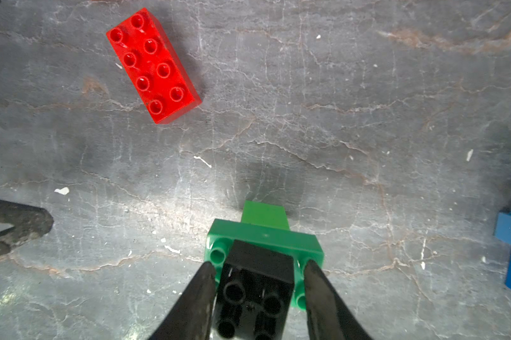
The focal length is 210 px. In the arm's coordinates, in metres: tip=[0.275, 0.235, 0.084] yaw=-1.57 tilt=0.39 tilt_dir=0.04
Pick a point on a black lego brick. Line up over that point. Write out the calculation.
Black lego brick: pixel (257, 282)
Where the gripper would land: (260, 270)
Offset right in the image ≈ 0.000 m
Offset up in the image ≈ -0.001 m
Image right, in the arm's axes = (cos(yaw), sin(yaw)) = (cos(-1.57), sin(-1.57)) = (0.001, -1.000)
Image up, in the arm's axes = (-sin(yaw), cos(yaw)) = (1.000, 0.001)
Move = offset right · image right + offset up · image up = 0.000 · (0.001, -1.000) + (-0.001) · (1.000, 0.001) = (-0.001, 0.000) m
New position = tip + move = (0.275, 0.235) + (-0.001, 0.000) = (0.274, 0.235) m
Distance to move = √((-0.001)² + 0.000²) = 0.001 m
Lined up before moving (within 0.02 m)? 0.001 < 0.02, so yes
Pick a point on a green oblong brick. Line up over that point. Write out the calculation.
Green oblong brick: pixel (264, 233)
Where the gripper would land: (260, 270)
Offset right in the image ≈ 0.002 m
Offset up in the image ≈ 0.006 m
Image right, in the arm's axes = (cos(yaw), sin(yaw)) = (cos(-1.57), sin(-1.57)) = (0.001, -1.000)
Image up, in the arm's axes = (-sin(yaw), cos(yaw)) = (1.000, 0.001)
Move = offset right · image right + offset up · image up = 0.002 · (0.001, -1.000) + 0.006 · (1.000, 0.001) = (0.006, -0.002) m
New position = tip + move = (0.275, 0.235) + (0.006, -0.002) = (0.281, 0.233) m
Distance to move = √(0.006² + (-0.002)²) = 0.006 m
Lined up before moving (within 0.02 m)? 0.006 < 0.02, so yes
